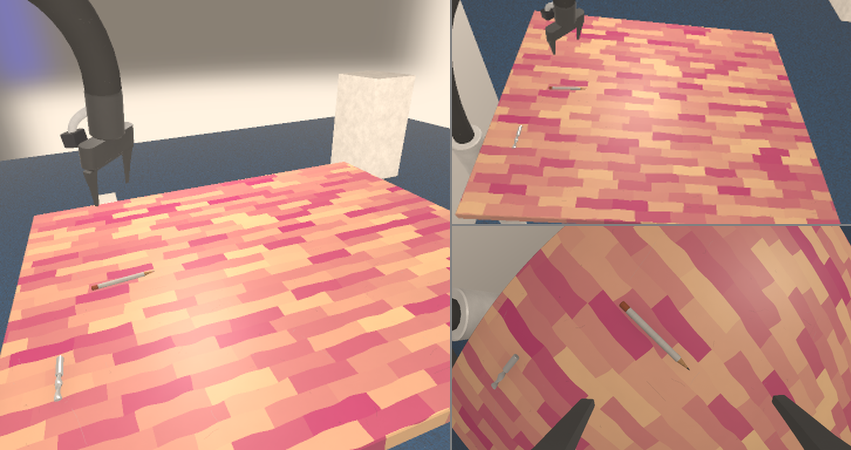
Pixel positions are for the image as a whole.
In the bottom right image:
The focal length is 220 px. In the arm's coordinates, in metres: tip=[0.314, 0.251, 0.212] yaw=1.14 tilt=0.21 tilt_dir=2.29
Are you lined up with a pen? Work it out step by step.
Pen: at (652, 333)
Where the gripper would land: (659, 346)
Offset right in the image ≈ -0.008 m
Offset up in the image ≈ 0.018 m
Image right, in the arm's axes = (cos(yaw), sin(yaw)) = (cos(1.14), sin(1.14)) = (0.418, 0.909)
Image up, in the arm's axes = (-sin(yaw), cos(yaw)) = (-0.909, 0.418)
Move = offset right * image right + offset up * image up = -0.008 * (0.418, 0.909) + 0.018 * (-0.909, 0.418) = (-0.020, 0.000) m
Goal = tip + move = (0.314, 0.251) + (-0.020, 0.000) = (0.294, 0.251) m
Distance to move = sqrt((-0.020)^2 + 0.000^2) = 0.02000 m
Lined up (within 0.02 m)? 0.02000 >= 0.02, so no
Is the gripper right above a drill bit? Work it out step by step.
Drill bit: at (506, 370)
Where the gripper would land: (659, 346)
Offset right in the image ≈ -0.231 m
Offset up in the image ≈ -0.034 m
Image right, in the arm's axes = (cos(yaw), sin(yaw)) = (cos(1.14), sin(1.14)) = (0.418, 0.909)
Image up, in the arm's axes = (-sin(yaw), cos(yaw)) = (-0.909, 0.418)
Move = offset right * image right + offset up * image up = -0.231 * (0.418, 0.909) + (-0.034) * (-0.909, 0.418) = (-0.066, -0.224) m
Goal = tip + move = (0.314, 0.251) + (-0.066, -0.224) = (0.248, 0.027) m
Distance to move = sqrt((-0.066)^2 + (-0.224)^2) = 0.234 m
Lined up (within 0.02 m)? 0.234 >= 0.02, so no
